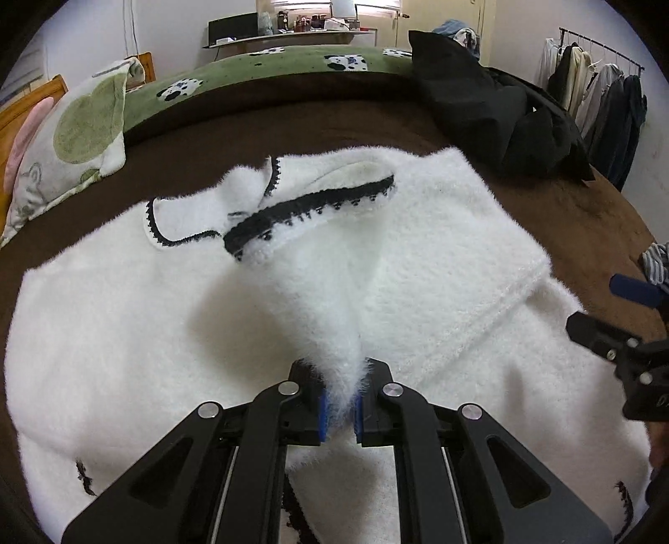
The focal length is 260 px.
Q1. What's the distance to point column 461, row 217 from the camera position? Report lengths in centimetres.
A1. 20.2cm.

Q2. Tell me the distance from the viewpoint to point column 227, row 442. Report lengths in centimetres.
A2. 6.1cm.

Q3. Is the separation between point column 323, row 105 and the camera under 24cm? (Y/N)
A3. N.

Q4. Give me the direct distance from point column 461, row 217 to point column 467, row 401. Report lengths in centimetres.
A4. 15.4cm.

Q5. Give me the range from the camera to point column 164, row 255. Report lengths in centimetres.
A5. 18.4cm.

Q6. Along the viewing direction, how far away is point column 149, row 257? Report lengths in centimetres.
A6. 18.3cm.

